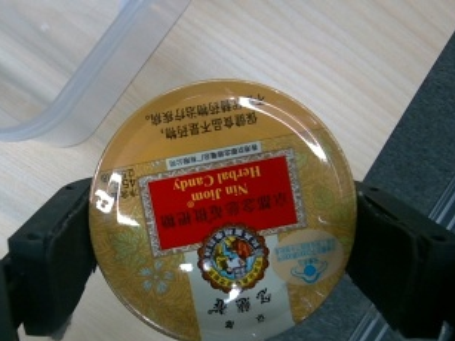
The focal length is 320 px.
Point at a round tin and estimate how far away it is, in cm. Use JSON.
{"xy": [223, 196], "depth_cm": 7.0}
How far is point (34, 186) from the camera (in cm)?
23.8
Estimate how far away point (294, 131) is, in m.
0.071
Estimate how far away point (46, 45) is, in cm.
23.9
